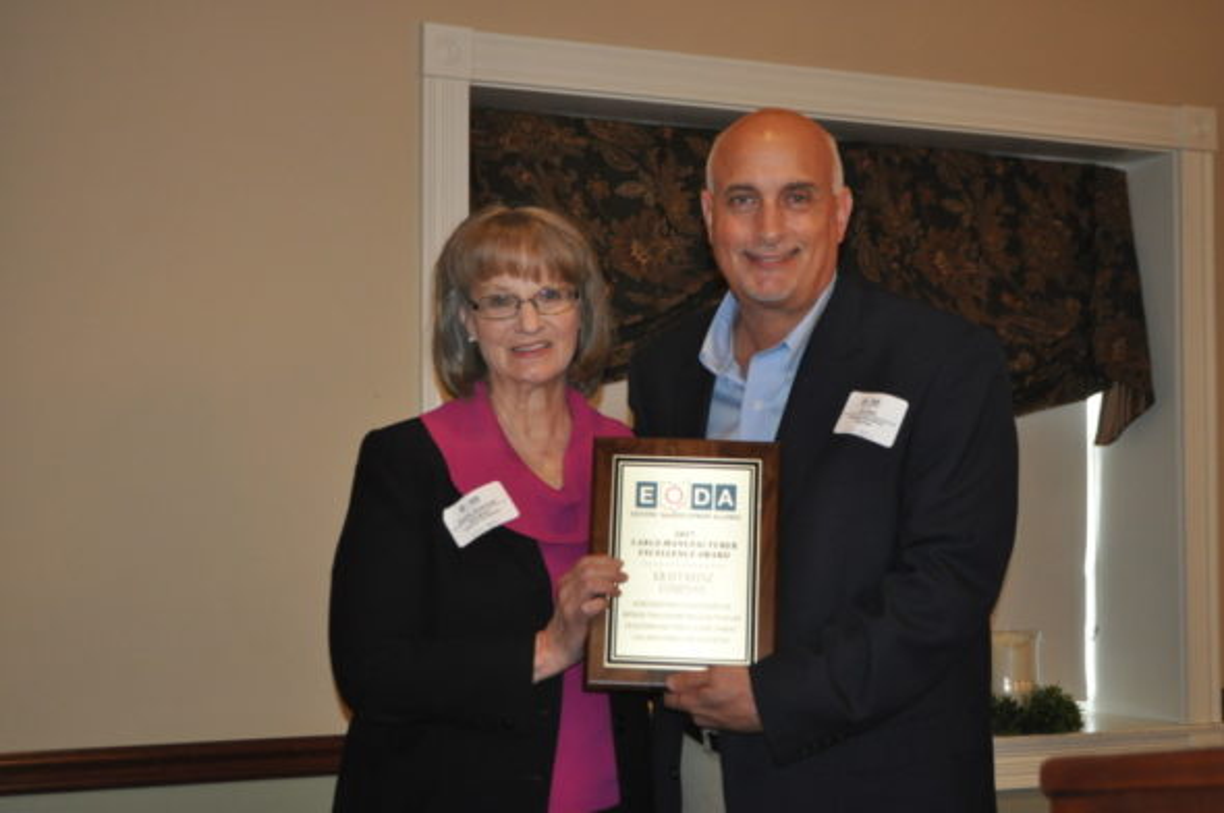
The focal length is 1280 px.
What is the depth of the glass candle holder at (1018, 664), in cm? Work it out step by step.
Endpoints: (1015, 630), (1015, 698)
Real span ≈ 21.9 cm
Apparent span = 698 − 630 = 68 px
Distance from the camera = focal length × real span ÷ apparent span = 1280 × 21.9 ÷ 68 = 412.2 cm
